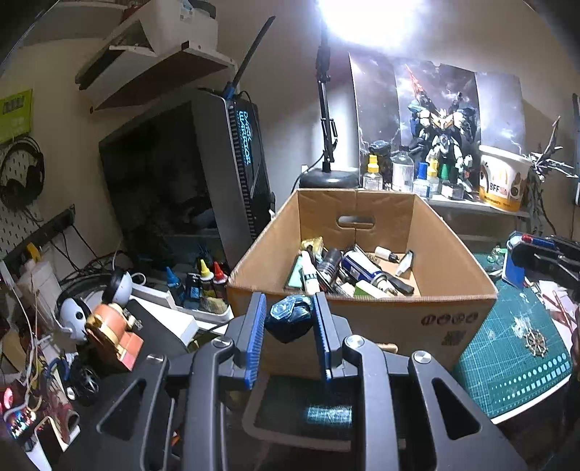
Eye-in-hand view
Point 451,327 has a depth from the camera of 16.3 cm.
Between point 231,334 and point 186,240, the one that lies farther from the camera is point 186,240.
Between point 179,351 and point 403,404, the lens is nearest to point 403,404.
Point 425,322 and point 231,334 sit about 17.1 cm from each other.
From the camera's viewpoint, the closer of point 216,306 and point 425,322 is point 425,322.
